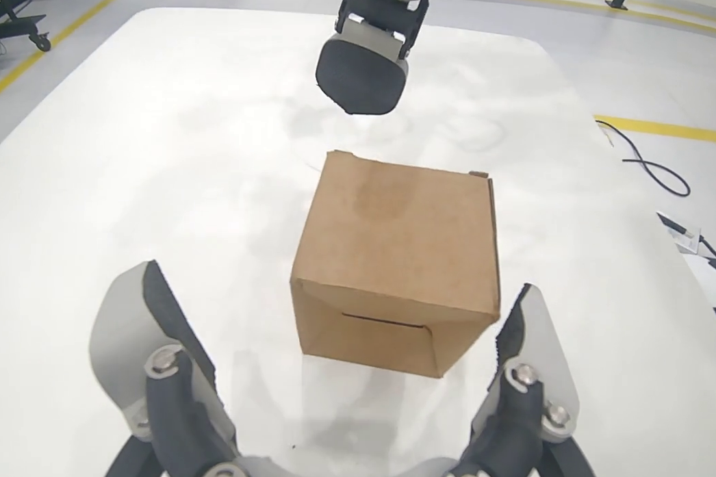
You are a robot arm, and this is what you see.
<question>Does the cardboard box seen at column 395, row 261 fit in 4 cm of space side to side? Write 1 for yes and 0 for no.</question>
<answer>0</answer>
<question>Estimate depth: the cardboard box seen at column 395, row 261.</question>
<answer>Approximately 127 mm</answer>
